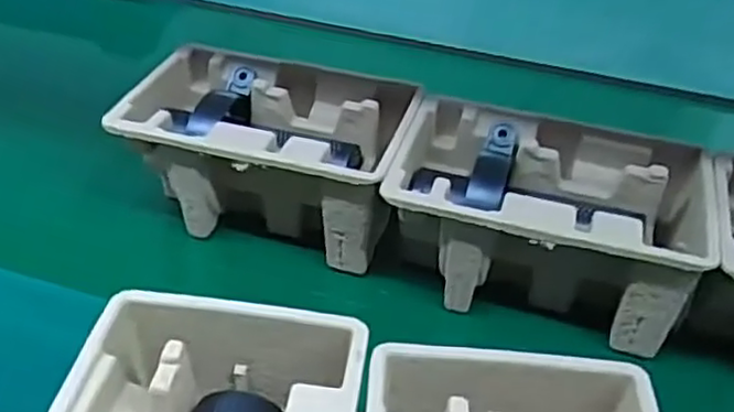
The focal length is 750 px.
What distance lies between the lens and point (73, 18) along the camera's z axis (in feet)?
4.865

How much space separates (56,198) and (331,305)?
3.929 ft

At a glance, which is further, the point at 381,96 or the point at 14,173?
the point at 14,173

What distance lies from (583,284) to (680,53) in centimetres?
70.6

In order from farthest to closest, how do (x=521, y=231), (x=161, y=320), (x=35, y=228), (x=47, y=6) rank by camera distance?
(x=35, y=228), (x=47, y=6), (x=521, y=231), (x=161, y=320)

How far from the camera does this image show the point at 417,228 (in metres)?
0.542

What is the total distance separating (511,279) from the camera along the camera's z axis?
0.566 meters

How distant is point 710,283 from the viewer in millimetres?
540

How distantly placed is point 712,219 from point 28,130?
4.626 ft

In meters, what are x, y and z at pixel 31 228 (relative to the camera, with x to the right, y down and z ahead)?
(-0.723, 0.049, 1.608)

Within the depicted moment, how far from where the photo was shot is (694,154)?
567mm

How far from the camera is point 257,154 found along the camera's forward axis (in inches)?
21.32

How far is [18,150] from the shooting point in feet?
5.090

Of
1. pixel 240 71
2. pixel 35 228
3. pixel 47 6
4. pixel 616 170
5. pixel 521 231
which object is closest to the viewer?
pixel 521 231

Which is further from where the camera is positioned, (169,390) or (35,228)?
(35,228)

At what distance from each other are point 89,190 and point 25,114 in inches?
8.02

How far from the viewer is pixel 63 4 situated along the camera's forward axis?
4.802 ft

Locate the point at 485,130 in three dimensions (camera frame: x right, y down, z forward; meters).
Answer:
(0.094, -0.060, 0.592)

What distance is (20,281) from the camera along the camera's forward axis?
607mm

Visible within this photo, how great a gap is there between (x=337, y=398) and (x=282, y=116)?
1.019ft

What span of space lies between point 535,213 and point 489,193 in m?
0.041

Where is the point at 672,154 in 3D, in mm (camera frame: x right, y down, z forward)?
(234, -39, 571)

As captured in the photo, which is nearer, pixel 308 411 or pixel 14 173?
pixel 308 411
